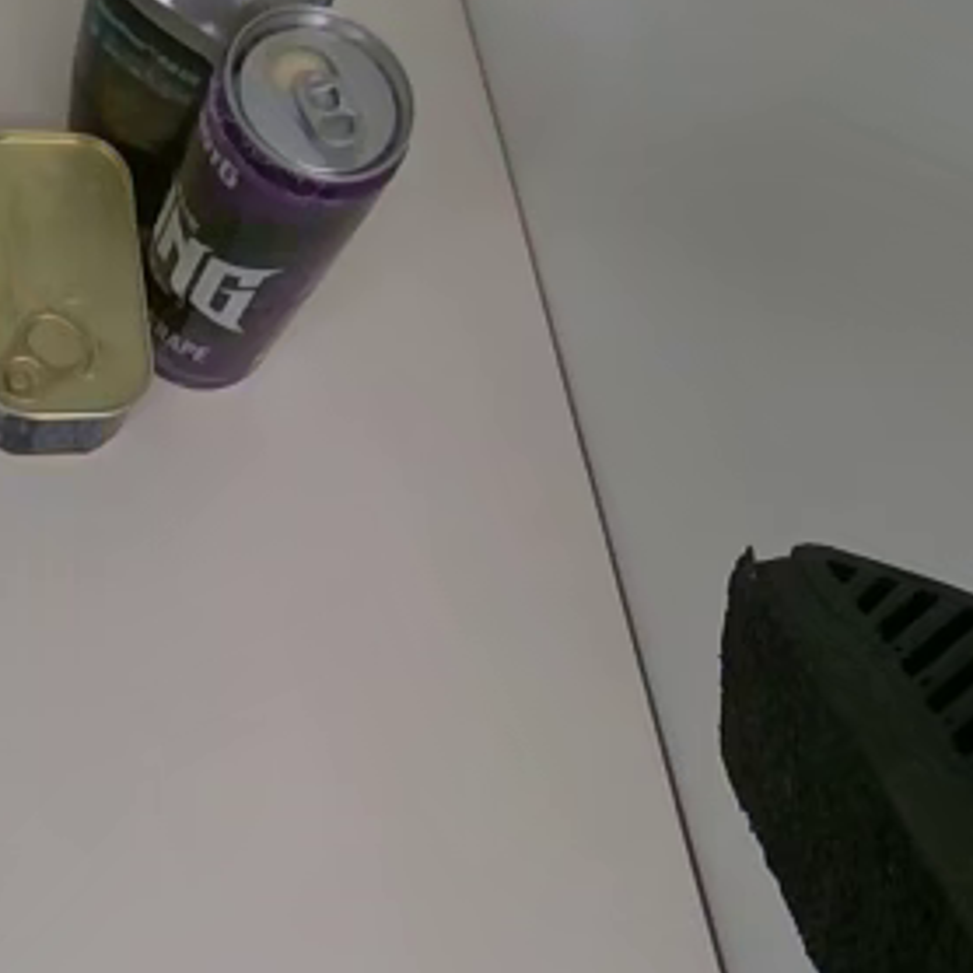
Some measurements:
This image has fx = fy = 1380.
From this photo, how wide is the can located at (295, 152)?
About 2.0 inches.
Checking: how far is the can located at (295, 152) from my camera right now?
About 14.5 inches.
